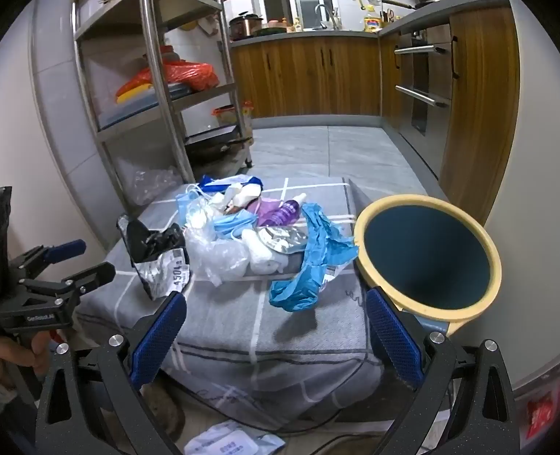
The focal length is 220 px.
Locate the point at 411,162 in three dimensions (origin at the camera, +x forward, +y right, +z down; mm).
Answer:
(971, 677, -333)

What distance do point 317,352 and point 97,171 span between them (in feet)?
2.781

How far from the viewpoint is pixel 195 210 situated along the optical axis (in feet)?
0.971

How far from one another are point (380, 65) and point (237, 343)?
1824 mm

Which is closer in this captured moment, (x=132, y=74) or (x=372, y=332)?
(x=372, y=332)

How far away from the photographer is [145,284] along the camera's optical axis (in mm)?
277

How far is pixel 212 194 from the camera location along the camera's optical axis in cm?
48.5

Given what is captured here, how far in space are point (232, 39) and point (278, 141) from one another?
40.76 inches

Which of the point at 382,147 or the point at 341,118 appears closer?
the point at 382,147

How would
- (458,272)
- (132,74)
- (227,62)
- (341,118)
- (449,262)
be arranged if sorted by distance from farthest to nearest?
(341,118) > (227,62) > (132,74) > (449,262) > (458,272)

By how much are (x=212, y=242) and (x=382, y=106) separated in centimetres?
172.8

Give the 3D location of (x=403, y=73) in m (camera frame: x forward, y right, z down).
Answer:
(0.846, 0.658, -0.821)

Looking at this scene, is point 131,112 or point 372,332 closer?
point 372,332

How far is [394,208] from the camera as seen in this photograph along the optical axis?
1.206 ft

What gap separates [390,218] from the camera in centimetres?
37.4

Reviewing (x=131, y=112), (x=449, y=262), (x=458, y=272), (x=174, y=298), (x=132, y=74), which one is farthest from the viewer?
(x=132, y=74)

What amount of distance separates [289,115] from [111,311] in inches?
68.81

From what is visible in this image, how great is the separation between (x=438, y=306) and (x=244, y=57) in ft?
6.179

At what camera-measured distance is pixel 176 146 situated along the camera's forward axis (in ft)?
1.765

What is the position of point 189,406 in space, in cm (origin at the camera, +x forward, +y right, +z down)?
(33.0, -19.0, 37.8)

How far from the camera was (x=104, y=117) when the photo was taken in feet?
1.676

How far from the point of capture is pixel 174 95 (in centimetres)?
51.4

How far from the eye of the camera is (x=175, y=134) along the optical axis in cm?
52.0
